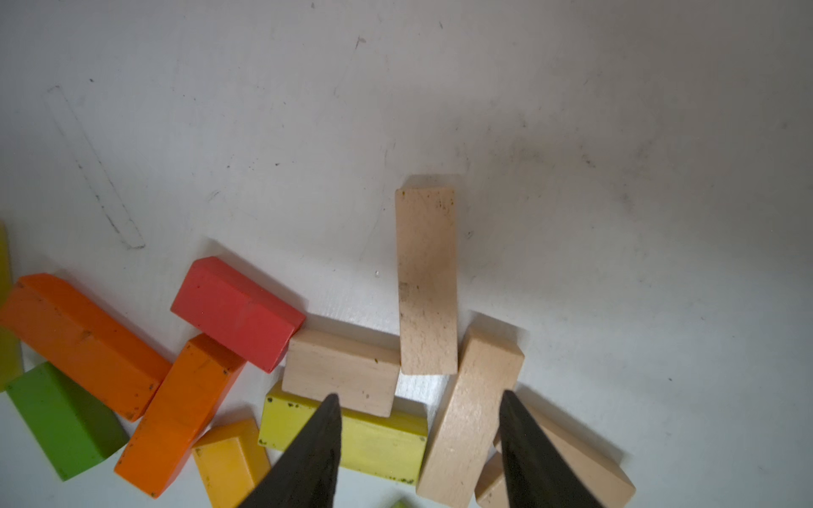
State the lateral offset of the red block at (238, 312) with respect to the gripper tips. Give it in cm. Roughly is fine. 9cm left
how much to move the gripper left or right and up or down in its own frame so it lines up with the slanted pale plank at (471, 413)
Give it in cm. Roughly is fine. 3cm right, 6cm down
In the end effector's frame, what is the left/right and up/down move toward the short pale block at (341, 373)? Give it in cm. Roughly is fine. 4cm left, 4cm down
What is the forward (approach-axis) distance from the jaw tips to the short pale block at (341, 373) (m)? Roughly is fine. 0.05m
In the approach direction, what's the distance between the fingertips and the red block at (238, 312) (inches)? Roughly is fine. 2in
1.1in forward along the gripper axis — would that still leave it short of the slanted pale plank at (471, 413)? yes
